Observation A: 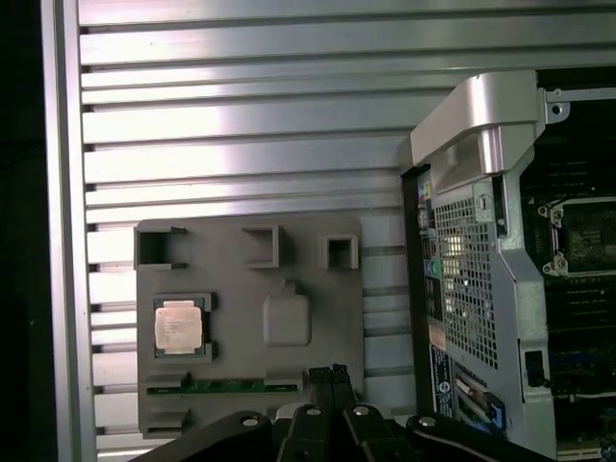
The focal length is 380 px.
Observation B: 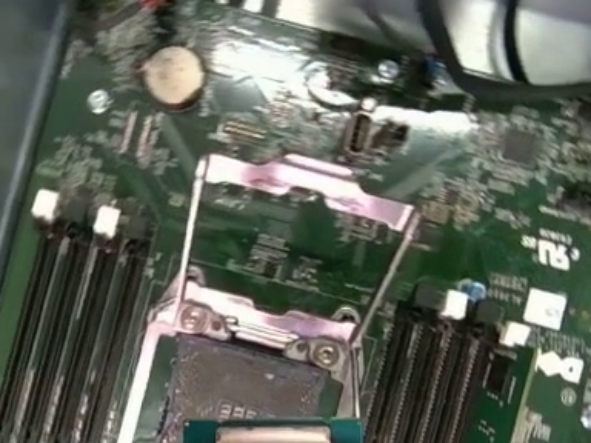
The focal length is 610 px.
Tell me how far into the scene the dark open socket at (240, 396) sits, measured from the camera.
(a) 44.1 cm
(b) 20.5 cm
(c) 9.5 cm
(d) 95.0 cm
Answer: (b)
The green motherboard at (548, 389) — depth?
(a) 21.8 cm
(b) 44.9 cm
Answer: (a)
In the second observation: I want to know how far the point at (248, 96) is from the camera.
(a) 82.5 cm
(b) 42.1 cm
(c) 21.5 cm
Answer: (c)
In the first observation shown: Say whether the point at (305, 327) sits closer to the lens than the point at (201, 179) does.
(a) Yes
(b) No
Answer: (a)
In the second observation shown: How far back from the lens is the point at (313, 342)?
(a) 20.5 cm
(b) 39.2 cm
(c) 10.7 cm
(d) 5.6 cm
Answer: (a)
